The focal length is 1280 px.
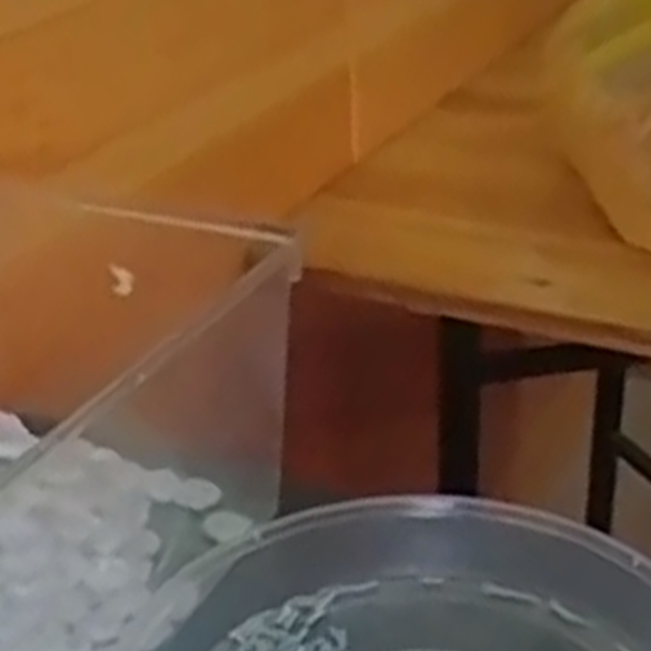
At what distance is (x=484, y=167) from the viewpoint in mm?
1109

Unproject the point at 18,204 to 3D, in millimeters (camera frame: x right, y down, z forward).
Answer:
(-156, -61, 678)

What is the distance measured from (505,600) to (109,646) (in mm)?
173

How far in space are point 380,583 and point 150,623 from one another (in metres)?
0.103

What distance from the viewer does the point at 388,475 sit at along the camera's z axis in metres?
1.275

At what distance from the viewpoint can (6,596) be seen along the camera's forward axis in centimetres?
55.5

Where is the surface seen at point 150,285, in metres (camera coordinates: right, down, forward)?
(-0.094, -0.021, 0.711)

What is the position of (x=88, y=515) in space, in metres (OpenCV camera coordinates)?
(-0.110, 0.089, 0.608)

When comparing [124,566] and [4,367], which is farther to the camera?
[4,367]

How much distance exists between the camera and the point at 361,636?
21.54 inches

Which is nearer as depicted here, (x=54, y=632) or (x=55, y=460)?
(x=54, y=632)

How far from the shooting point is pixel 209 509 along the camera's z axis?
63.6 centimetres

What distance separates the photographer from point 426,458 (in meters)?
1.260

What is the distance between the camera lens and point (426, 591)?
1.870 feet

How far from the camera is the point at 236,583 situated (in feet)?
1.871

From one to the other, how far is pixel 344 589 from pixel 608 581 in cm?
11.8

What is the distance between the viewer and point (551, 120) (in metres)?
1.079

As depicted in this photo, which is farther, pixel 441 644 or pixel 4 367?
pixel 4 367

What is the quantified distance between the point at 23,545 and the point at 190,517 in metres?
0.082

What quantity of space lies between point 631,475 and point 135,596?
4.257 feet

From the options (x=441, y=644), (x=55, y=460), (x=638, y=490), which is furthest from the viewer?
(x=638, y=490)

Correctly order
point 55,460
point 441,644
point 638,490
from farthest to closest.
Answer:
point 638,490
point 55,460
point 441,644

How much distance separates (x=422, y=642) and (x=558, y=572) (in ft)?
0.225
